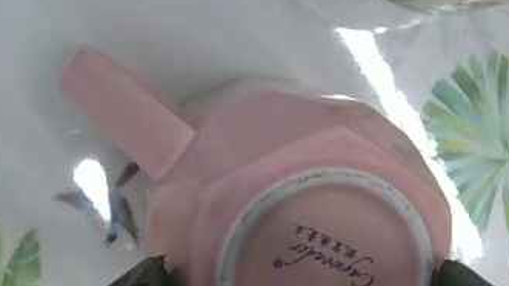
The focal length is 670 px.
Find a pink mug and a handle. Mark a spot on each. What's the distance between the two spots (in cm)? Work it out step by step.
Pink mug: at (299, 211), depth: about 13.9 cm
Handle: at (108, 93), depth: about 17.9 cm
Difference in the image plane: about 6.0 cm
Depth difference = 17.9 - 13.9 = 4.0 cm
Straight-line distance = sqrt(difference in the image plane^2 + depth difference^2) = sqrt(6.0^2 + 4.0^2) = 7.2 cm
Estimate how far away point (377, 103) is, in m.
0.253
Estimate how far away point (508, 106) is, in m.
0.265
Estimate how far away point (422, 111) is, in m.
0.258
